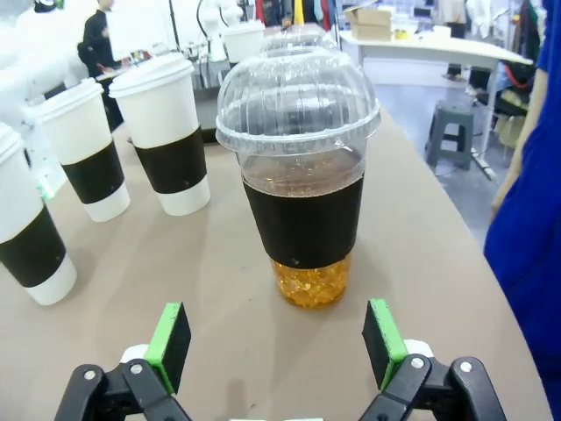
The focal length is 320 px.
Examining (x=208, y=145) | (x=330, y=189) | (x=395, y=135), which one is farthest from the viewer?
(x=208, y=145)

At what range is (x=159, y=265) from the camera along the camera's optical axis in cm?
29.3

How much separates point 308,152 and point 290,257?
77 millimetres

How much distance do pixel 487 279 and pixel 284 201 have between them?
201mm

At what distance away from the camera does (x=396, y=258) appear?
27.0 centimetres

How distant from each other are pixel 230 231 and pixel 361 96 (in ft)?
0.707

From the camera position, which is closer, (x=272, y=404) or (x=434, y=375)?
(x=434, y=375)

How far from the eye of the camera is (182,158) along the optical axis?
314 mm

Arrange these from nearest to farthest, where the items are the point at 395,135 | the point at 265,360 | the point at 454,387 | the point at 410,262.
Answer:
the point at 454,387
the point at 265,360
the point at 410,262
the point at 395,135

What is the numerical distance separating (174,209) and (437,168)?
2079mm

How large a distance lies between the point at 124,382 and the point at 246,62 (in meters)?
0.149

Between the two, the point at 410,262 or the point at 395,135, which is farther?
the point at 395,135

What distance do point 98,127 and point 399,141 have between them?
0.411 metres

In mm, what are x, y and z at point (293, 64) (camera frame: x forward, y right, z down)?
(138, 6, -73)

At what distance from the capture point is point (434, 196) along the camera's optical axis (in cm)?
33.7

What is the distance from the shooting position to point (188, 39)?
7.219ft

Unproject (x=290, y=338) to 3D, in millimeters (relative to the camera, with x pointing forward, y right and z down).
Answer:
(220, 7, 86)

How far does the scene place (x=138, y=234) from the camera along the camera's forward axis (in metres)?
0.336

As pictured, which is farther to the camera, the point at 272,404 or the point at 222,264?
the point at 222,264

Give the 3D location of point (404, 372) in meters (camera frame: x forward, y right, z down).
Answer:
(0.084, 0.037, 0.046)

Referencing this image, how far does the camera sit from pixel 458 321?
20.9cm

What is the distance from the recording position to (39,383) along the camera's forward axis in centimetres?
18.6

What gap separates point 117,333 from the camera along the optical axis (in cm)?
23.0
